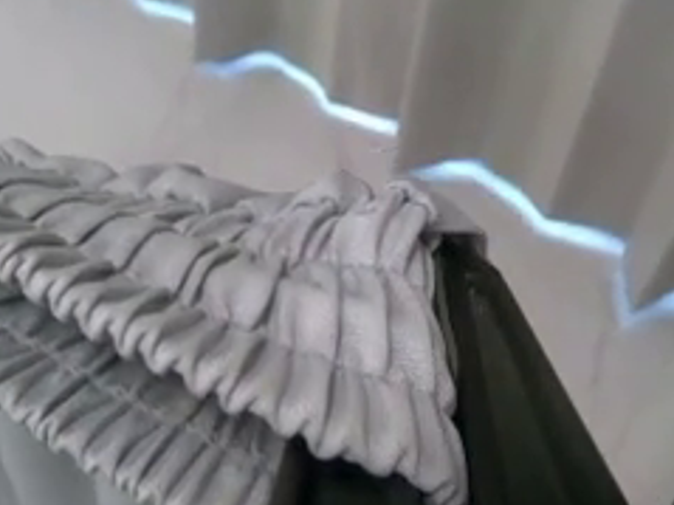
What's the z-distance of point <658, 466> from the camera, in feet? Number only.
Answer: 3.9
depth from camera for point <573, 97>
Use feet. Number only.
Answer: 4.1
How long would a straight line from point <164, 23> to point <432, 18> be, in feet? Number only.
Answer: 1.9
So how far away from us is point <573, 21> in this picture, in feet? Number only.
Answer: 3.9
